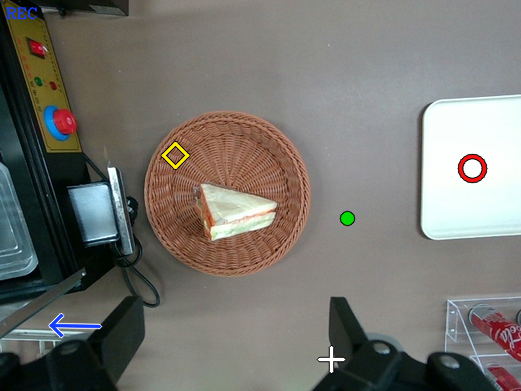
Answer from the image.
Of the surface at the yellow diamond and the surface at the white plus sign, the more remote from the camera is the surface at the white plus sign.
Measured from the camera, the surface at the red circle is sixty centimetres away.
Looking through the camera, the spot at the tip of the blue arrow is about sixty-six centimetres away.
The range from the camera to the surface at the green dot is sixty-two centimetres.
